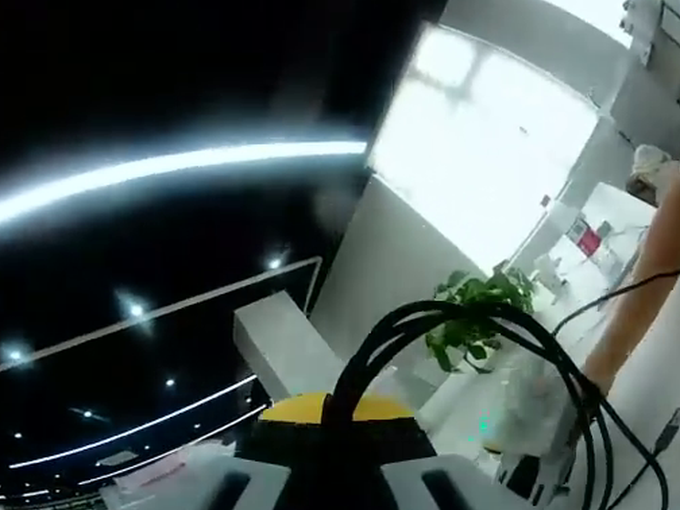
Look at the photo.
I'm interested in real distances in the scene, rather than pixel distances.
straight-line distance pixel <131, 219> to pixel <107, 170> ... 81cm
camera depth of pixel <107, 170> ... 117cm
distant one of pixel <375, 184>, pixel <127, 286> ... pixel <375, 184>
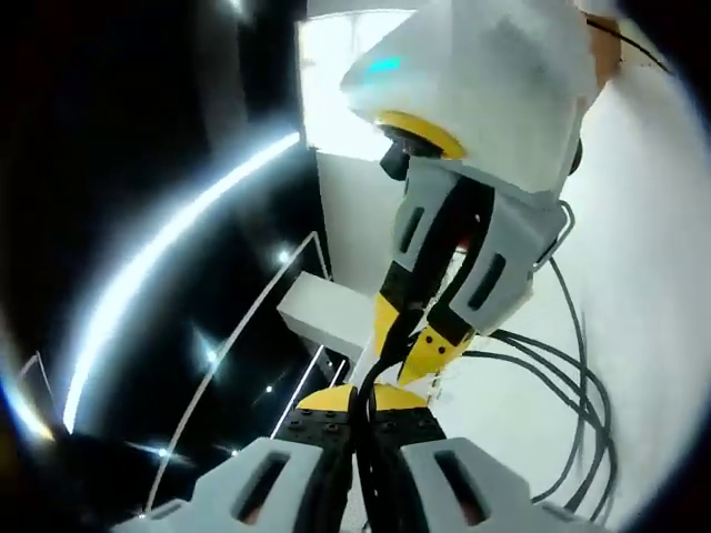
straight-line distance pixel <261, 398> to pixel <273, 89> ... 481cm
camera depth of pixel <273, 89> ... 189cm
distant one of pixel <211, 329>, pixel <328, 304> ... pixel <328, 304>
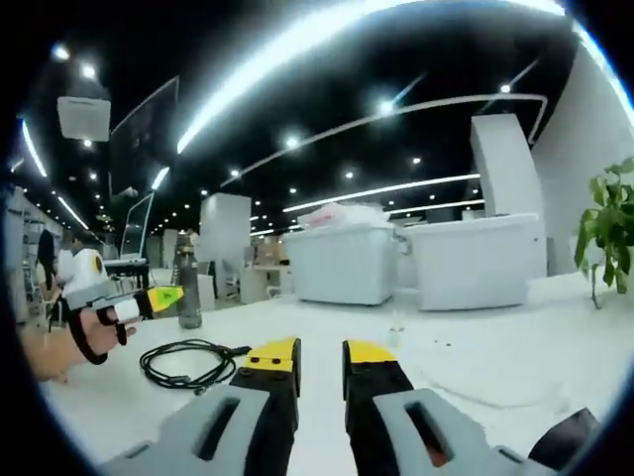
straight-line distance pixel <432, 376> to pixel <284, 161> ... 438cm
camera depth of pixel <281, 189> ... 540cm
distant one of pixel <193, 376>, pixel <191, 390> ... pixel <193, 376>
